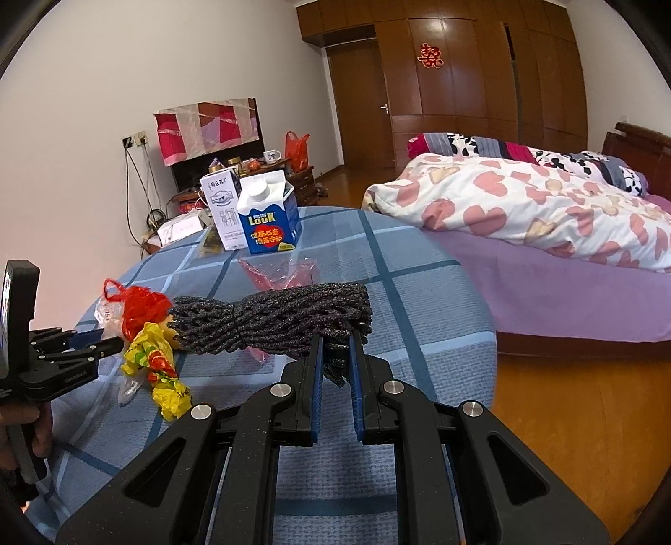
Does the spot at pixel x=378, y=134 lie beyond 1.7 m of the camera? Write 1 for yes and 0 for no. 1
Give the depth of the spot at pixel x=393, y=194 relative to the camera. (Unit: metres) 0.682 m
Camera-to-bed at x=545, y=218 range in metres? 0.498 m
The spot at pixel x=221, y=321 or the spot at pixel x=498, y=292, farther from camera? The spot at pixel x=498, y=292
If you measured straight from the bed at x=545, y=218 to the spot at pixel x=289, y=82 with a ruler, what would you get in metres? 3.040 m
How far is the spot at pixel x=331, y=410 located from the spot at pixel x=393, y=194 in metres? 0.638 m
